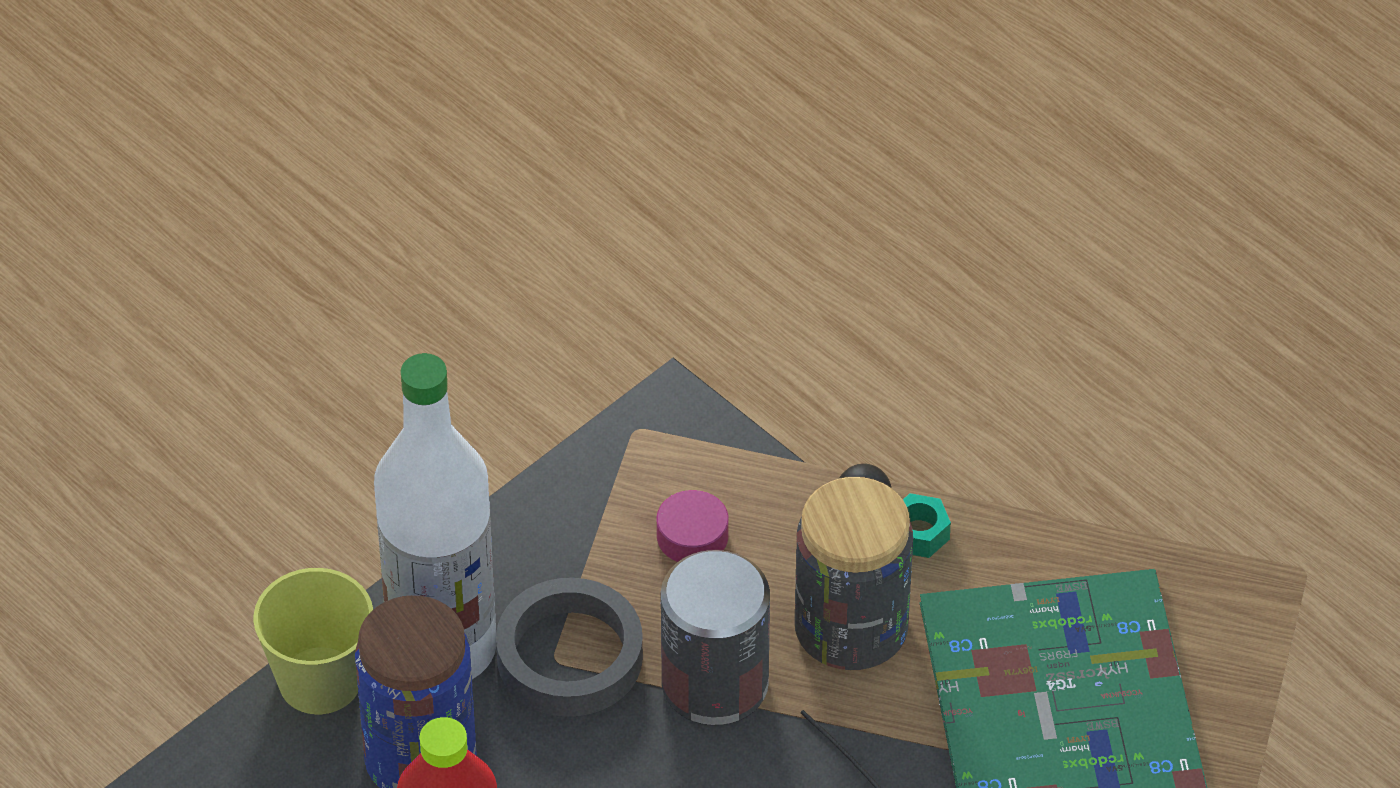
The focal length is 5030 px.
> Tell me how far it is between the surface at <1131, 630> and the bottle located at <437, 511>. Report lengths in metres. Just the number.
0.51
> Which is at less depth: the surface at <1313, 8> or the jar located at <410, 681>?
jar located at <410, 681>
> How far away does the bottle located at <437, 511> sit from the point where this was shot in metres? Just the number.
3.33
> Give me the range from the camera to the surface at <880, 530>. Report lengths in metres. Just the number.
3.40
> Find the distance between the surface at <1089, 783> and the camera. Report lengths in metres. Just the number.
3.41
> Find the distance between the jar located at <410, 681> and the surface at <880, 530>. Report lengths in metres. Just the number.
0.34
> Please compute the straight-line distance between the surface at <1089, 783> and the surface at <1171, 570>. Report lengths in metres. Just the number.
0.20
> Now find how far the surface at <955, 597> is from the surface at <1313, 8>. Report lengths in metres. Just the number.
1.65
